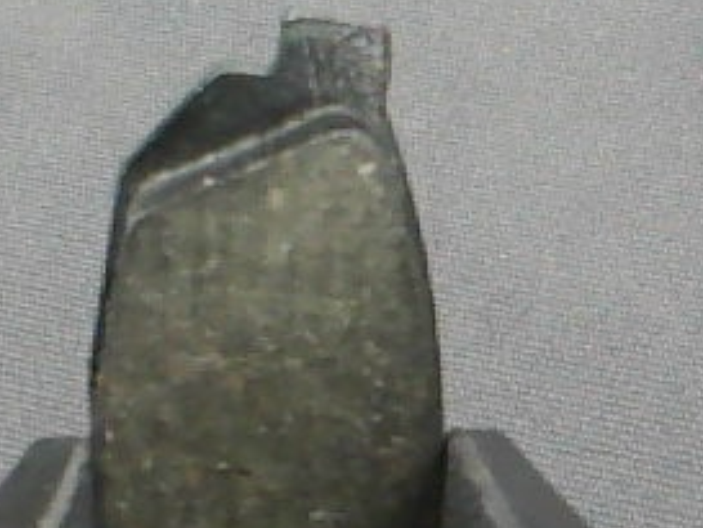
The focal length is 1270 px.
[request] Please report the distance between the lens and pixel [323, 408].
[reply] 119 millimeters.
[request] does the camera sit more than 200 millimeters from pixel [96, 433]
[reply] No.
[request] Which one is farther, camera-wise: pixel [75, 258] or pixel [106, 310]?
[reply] Pixel [75, 258].
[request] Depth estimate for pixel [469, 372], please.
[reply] 378 millimeters.
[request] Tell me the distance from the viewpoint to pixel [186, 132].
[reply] 119 millimeters.
